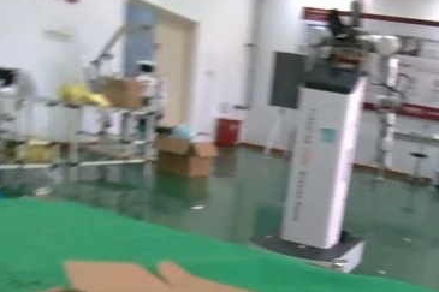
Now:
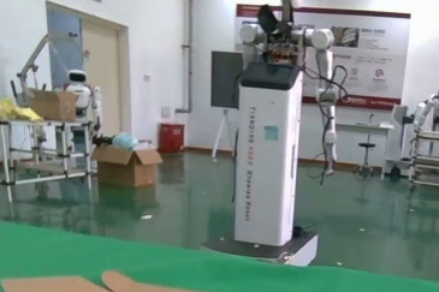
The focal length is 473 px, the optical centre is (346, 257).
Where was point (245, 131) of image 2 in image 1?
[302, 132]
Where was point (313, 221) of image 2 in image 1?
[359, 227]
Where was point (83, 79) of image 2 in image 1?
[152, 70]
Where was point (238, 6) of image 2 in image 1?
[305, 9]
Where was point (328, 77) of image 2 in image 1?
[390, 84]
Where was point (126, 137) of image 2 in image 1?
[185, 129]
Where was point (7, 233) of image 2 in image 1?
[71, 214]
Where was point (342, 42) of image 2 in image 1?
[403, 51]
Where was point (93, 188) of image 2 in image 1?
[150, 174]
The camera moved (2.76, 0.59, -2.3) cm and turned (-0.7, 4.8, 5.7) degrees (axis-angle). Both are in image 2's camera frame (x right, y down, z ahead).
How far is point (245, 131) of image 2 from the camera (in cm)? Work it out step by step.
In image 1: (302, 132)
Lens distortion: small
Corrected for the turn = (302, 132) rotated by (0.7, -4.8, -5.7) degrees = (249, 131)
Parallax in x = 249 − 245 = 4 px, too small to triangulate
Estimated depth ≈ 246.6 cm
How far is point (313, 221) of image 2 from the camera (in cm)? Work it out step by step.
In image 1: (359, 227)
Lens distortion: small
Corrected for the turn = (359, 227) rotated by (0.7, -4.8, -5.7) degrees = (316, 222)
Parallax in x = 316 − 313 = 3 px, too small to triangulate
Estimated depth ≈ 430.1 cm
